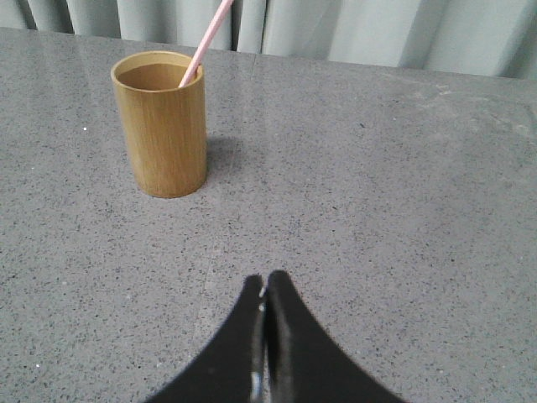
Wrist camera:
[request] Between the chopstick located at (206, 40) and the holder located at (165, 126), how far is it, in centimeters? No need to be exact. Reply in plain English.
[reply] The distance is about 9 cm.
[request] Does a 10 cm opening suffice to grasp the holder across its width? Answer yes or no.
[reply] Yes
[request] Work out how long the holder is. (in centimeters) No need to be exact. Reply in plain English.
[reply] around 15 cm
